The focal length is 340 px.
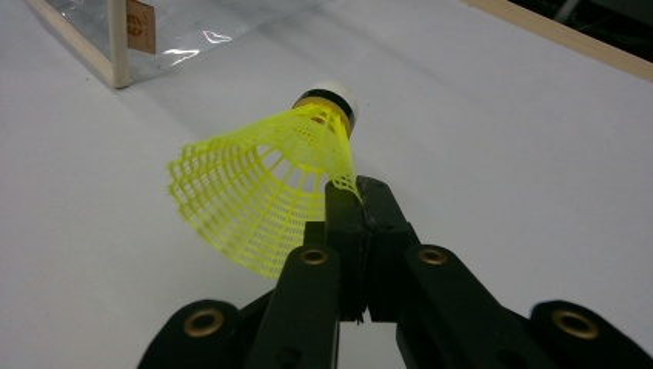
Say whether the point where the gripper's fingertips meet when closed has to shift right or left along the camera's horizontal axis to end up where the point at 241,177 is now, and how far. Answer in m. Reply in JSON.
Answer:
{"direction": "left", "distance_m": 0.047}

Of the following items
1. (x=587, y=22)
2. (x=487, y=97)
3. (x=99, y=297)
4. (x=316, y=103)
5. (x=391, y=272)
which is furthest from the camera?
(x=587, y=22)

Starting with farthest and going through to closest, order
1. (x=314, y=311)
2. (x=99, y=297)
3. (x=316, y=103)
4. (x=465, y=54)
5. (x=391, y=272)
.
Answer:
1. (x=465, y=54)
2. (x=99, y=297)
3. (x=316, y=103)
4. (x=391, y=272)
5. (x=314, y=311)

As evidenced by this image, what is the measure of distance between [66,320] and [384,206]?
153mm

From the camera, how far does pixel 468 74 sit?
27.4cm

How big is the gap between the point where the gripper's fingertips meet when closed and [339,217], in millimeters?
28

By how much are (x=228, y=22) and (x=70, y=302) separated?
0.804ft

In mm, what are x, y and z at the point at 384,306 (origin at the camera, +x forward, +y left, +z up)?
(80, -14, -30)

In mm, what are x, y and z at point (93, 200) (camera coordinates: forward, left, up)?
(183, 128, -9)

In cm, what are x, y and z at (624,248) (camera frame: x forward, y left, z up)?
(18.9, -17.0, -3.7)

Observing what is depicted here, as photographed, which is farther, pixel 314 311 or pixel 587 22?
pixel 587 22

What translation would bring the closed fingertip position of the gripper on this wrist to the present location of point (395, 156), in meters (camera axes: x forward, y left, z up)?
(0.104, -0.036, 0.025)

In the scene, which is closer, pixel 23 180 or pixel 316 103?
pixel 316 103

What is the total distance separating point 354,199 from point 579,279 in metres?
0.157

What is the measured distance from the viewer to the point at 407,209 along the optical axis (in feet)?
0.636

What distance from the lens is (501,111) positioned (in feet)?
0.819

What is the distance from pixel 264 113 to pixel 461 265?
189 millimetres

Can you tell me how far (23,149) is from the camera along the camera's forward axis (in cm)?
19.9

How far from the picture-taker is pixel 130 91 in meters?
0.234

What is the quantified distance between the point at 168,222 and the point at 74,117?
0.358ft

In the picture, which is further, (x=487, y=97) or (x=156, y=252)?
(x=487, y=97)

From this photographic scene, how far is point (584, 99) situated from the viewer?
0.264 metres

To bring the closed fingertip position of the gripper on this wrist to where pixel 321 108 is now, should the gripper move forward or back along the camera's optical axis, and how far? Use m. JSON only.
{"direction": "forward", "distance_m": 0.019}

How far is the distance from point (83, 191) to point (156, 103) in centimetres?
7.6

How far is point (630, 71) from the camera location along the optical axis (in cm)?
33.2

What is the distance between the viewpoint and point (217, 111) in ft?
0.753

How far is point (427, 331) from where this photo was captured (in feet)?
0.214
